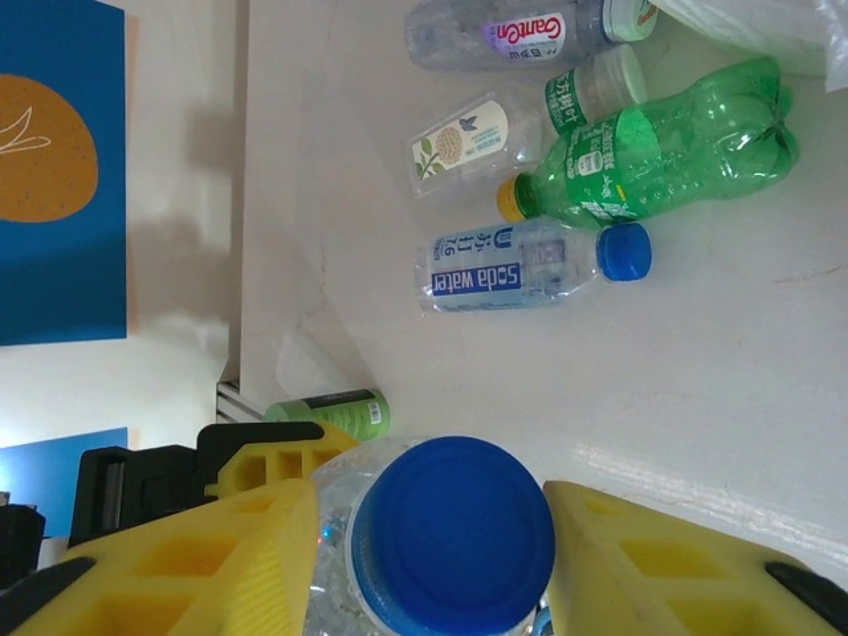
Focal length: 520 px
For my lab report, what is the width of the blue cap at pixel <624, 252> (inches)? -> ~1.1 inches
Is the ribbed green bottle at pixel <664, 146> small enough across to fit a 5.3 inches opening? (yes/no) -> Yes
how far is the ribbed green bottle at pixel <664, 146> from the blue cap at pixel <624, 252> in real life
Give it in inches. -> ~2.3 inches
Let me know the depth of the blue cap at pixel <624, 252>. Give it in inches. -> ~11.1 inches
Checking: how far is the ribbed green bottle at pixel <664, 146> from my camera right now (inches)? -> ~9.8 inches
